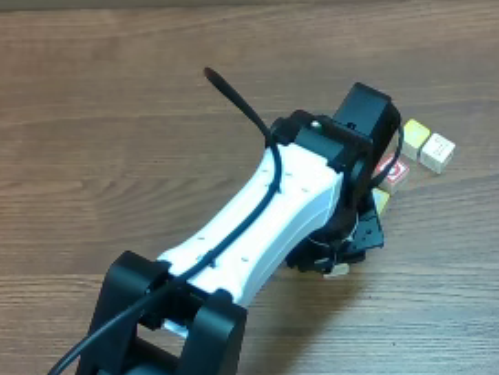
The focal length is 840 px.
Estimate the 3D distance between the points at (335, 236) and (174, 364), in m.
0.279
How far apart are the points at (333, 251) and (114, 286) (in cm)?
34.1
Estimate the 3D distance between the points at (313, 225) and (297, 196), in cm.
4.6
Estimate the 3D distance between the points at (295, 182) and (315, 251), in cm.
21.9
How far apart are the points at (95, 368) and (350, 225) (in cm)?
31.9
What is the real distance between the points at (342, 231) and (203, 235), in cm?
24.6
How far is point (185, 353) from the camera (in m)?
0.518
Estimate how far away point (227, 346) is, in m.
0.509
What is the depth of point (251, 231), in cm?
57.4
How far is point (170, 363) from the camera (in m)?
0.559
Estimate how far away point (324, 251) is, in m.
0.830
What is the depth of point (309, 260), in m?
0.832
